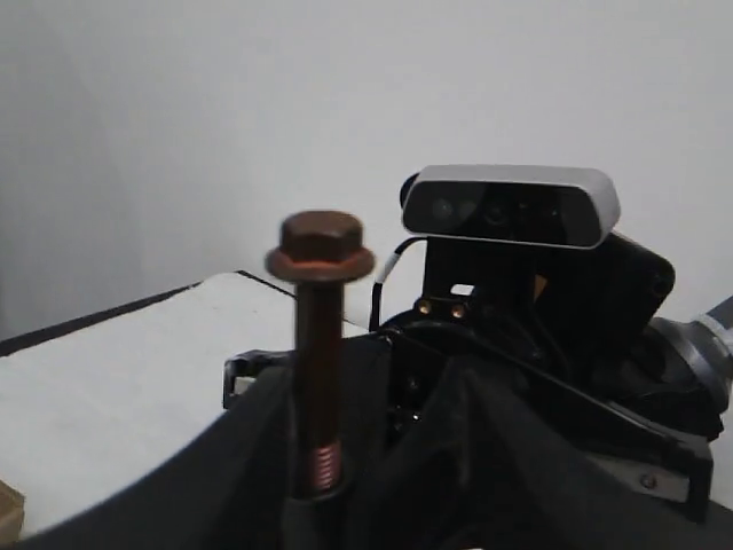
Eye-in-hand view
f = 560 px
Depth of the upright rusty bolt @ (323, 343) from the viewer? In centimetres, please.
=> 11.4 centimetres
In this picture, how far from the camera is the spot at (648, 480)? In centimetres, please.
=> 16.1 centimetres
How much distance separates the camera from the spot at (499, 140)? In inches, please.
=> 27.1 inches
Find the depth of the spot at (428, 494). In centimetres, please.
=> 12.5 centimetres
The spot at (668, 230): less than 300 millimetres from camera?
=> nope
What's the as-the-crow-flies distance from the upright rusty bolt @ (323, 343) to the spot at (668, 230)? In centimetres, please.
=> 62.4 centimetres
